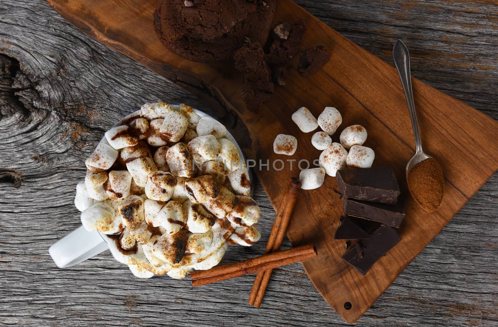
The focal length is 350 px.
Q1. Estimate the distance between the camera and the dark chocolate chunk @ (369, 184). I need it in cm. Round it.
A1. 21 centimeters

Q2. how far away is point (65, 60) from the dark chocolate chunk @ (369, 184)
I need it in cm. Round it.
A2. 23 centimeters

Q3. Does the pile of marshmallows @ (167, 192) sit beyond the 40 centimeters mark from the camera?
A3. No

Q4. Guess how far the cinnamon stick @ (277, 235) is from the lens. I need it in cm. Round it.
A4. 24 centimeters

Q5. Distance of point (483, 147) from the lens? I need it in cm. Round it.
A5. 22 centimeters

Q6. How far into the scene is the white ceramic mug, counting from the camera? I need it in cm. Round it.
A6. 21 centimeters

